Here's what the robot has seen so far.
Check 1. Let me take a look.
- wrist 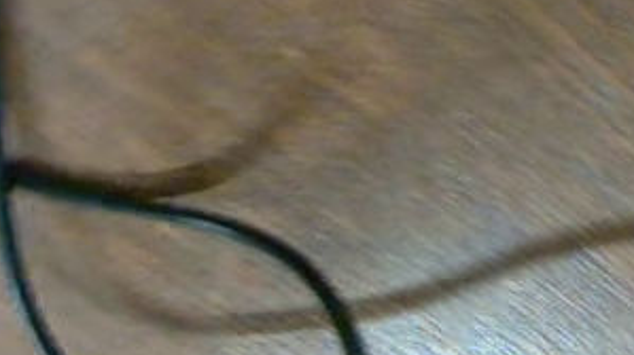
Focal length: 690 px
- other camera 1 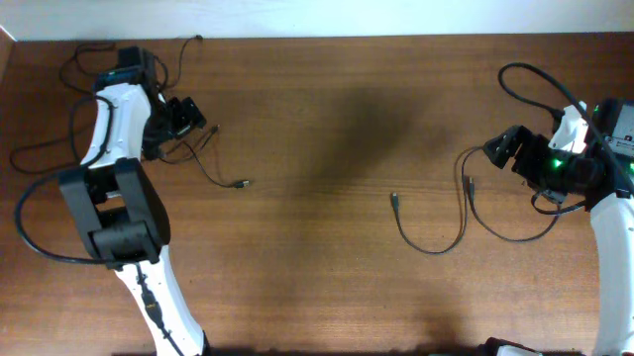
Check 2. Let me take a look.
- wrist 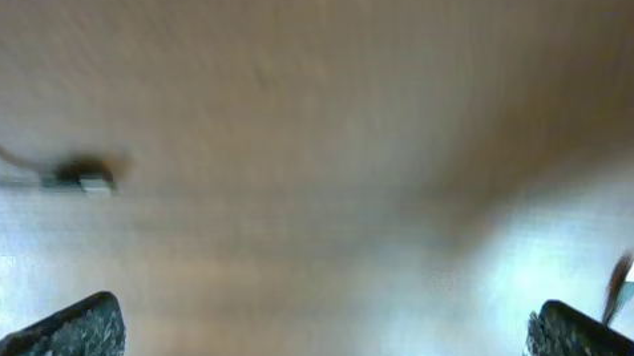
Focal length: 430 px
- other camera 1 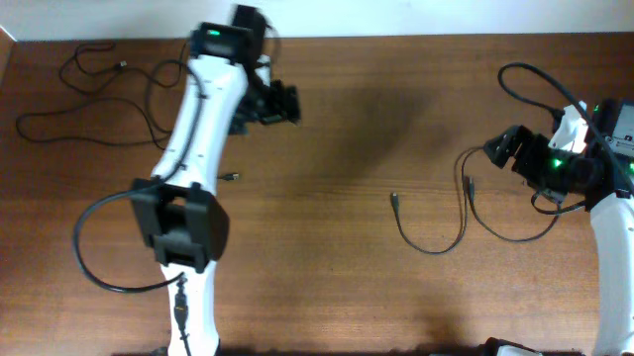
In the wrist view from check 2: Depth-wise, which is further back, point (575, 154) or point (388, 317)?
point (388, 317)
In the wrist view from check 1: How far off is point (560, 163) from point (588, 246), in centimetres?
1.9 centimeters
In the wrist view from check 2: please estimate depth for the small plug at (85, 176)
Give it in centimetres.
23.3 centimeters
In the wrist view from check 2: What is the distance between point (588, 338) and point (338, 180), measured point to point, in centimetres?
17.8 centimeters
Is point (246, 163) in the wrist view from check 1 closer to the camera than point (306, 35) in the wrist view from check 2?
yes
